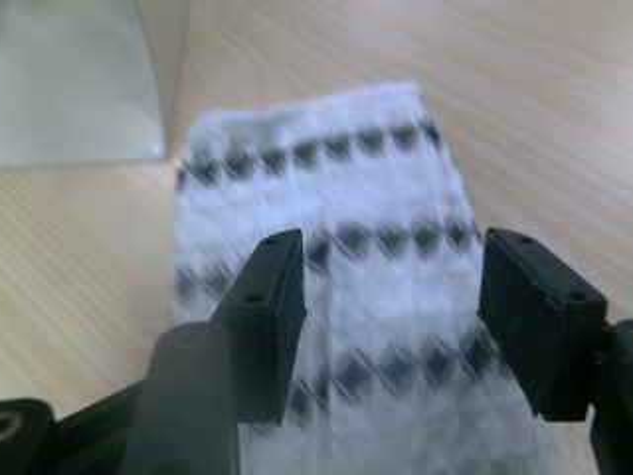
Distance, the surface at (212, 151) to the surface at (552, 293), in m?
About 0.132 meters.

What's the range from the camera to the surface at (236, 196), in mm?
About 158 millimeters.

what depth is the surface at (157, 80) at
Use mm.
About 175 millimeters.

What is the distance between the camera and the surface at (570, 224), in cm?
About 15.0 centimeters.

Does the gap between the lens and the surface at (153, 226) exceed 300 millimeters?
No.

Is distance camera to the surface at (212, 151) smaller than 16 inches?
Yes.

